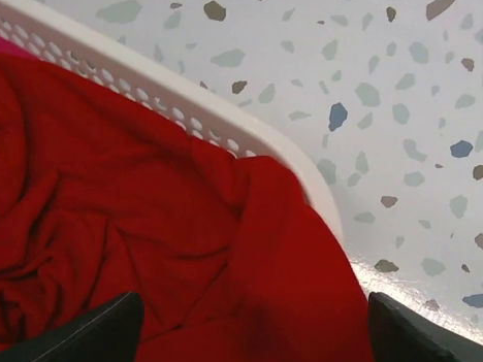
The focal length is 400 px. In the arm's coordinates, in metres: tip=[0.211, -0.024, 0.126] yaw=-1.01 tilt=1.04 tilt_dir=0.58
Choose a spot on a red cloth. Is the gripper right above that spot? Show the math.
Red cloth: at (78, 199)
Spot straight below the gripper: (256, 306)
Error right in the picture ≈ -0.111 m
Error up in the picture ≈ 0.064 m
Picture right, in the arm's axes = (cos(yaw), sin(yaw)) = (cos(-1.01), sin(-1.01)) = (0.532, -0.847)
Picture up, in the arm's axes = (-sin(yaw), cos(yaw)) = (0.847, 0.532)
Move = error right × picture right + error up × picture up = -0.111 × (0.532, -0.847) + 0.064 × (0.847, 0.532) = (-0.005, 0.128) m
Goal = tip + move = (0.211, -0.024) + (-0.005, 0.128) = (0.206, 0.104) m
Length of the move = √((-0.005)² + 0.128²) = 0.128 m
Lined up (within 0.02 m)? 0.128 ≥ 0.02, so no
